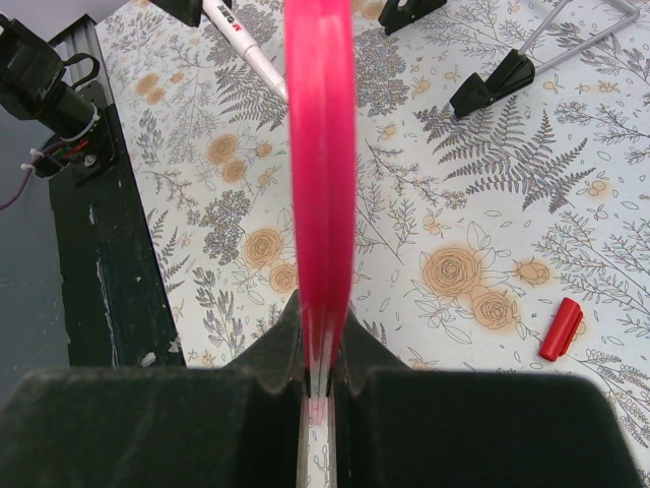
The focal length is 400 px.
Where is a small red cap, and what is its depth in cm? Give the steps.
Position in the image: (561, 327)
Edges: (549, 360), (576, 301)
Apparent size = sqrt((576 - 549)**2 + (360 - 301)**2) = 65 px
True size ~ 4.3 cm
Depth = focal length * true size / apparent size = 400 * 4.3 / 65 = 26.5 cm
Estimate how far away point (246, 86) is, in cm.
48.1
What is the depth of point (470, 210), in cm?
31.8
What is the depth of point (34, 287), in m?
0.467
